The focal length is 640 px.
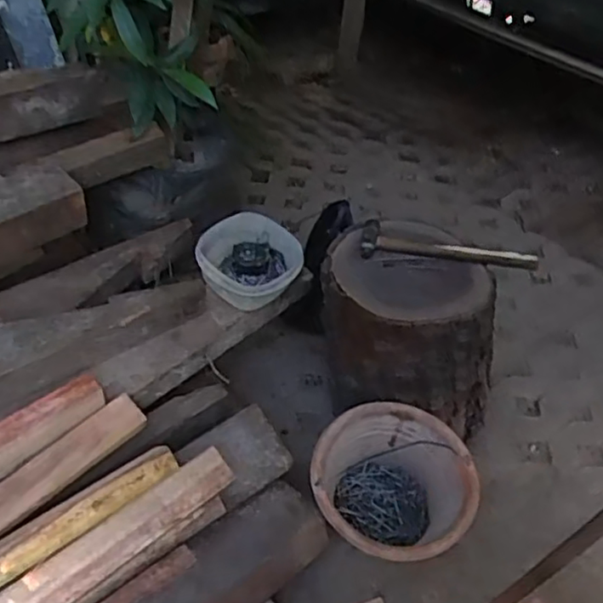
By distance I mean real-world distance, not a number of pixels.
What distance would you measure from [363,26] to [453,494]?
5.536 feet

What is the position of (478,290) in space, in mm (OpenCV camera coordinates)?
(282, -17, 1033)

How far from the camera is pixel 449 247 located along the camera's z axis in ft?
3.519

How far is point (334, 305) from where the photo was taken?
104.1 cm

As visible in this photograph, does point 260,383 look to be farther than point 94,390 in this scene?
Yes

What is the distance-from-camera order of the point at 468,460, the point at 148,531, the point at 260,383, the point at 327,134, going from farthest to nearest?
the point at 327,134, the point at 260,383, the point at 468,460, the point at 148,531

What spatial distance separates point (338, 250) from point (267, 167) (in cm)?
88.3

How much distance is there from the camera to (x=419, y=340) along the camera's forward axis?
994 millimetres

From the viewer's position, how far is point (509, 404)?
51.81 inches

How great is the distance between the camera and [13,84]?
3.560ft

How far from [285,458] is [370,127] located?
4.828 ft

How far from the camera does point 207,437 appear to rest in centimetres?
97.6

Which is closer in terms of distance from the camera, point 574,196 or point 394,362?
point 394,362

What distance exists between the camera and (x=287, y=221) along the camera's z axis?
1670 millimetres

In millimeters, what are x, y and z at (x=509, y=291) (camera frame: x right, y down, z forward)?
(482, -23, 1500)

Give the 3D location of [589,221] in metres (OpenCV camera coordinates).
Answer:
(0.819, -0.226, 1.855)

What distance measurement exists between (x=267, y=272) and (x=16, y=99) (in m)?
0.515

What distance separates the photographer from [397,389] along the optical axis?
1.063 meters

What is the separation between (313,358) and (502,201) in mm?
893

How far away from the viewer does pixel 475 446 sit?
1218 millimetres

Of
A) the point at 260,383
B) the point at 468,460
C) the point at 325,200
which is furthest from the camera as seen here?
the point at 325,200

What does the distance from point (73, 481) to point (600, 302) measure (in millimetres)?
1276
